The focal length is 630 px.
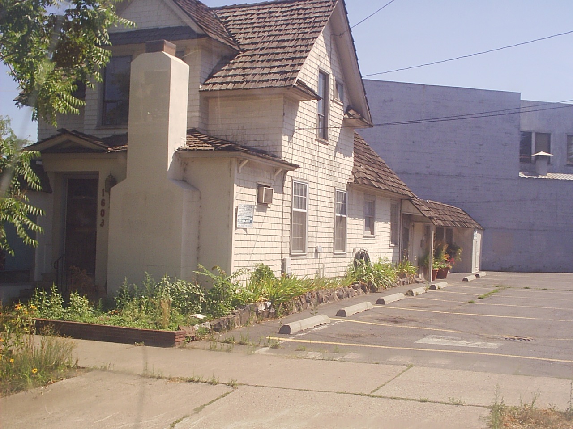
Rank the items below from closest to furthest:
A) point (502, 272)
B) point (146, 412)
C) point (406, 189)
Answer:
point (146, 412)
point (406, 189)
point (502, 272)

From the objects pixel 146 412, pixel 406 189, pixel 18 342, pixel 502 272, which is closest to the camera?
pixel 146 412

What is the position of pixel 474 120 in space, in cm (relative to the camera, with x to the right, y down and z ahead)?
(1141, -573, 3800)

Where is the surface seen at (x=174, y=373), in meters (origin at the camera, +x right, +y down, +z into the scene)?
(-1.51, 2.15, 8.44)

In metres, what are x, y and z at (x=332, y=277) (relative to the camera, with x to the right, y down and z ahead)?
(1.34, 1.83, 18.05)

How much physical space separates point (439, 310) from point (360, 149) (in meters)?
8.35

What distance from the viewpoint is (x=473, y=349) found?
10.4 metres

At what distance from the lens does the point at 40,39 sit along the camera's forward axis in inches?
385

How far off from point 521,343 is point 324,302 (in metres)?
5.83

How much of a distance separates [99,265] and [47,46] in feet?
19.1

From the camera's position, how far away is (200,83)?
15.3 meters

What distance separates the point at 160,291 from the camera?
12133mm

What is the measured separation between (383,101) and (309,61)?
21.7 metres

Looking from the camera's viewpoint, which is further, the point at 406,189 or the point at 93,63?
the point at 406,189

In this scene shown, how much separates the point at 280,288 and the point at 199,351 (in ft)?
13.4

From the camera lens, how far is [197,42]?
1518 centimetres

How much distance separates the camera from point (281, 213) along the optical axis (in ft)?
50.1

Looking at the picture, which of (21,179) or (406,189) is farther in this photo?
(406,189)

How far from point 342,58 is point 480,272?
18958 millimetres

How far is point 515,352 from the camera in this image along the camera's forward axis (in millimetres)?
10156

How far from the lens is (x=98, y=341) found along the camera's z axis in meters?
10.7

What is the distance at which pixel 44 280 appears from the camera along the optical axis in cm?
1457

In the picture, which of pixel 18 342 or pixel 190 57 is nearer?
pixel 18 342
